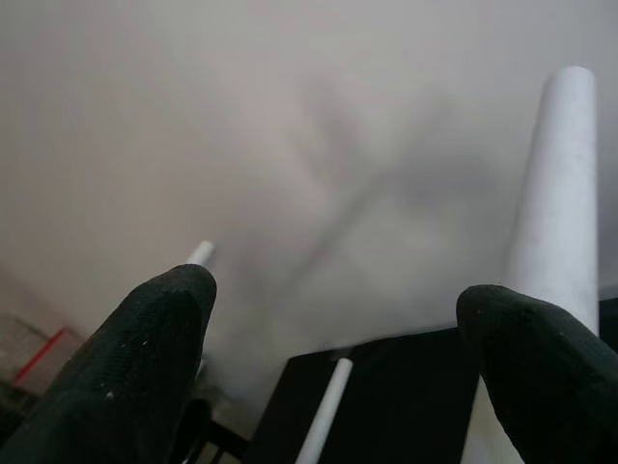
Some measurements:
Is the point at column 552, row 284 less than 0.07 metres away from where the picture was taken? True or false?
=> false
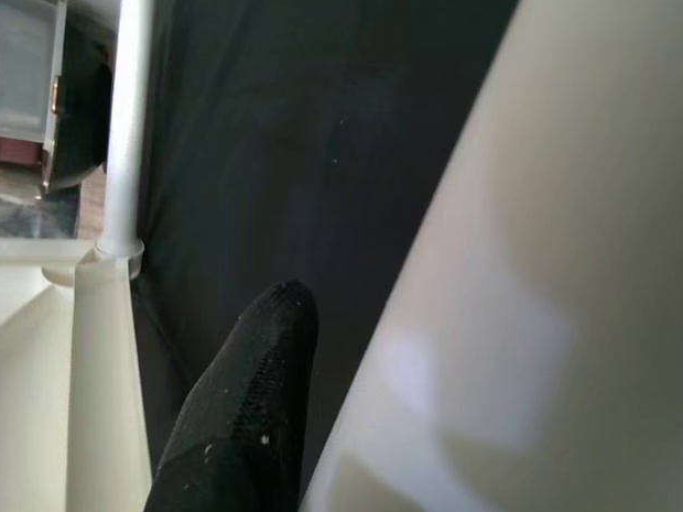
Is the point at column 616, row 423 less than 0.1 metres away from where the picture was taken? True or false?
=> true
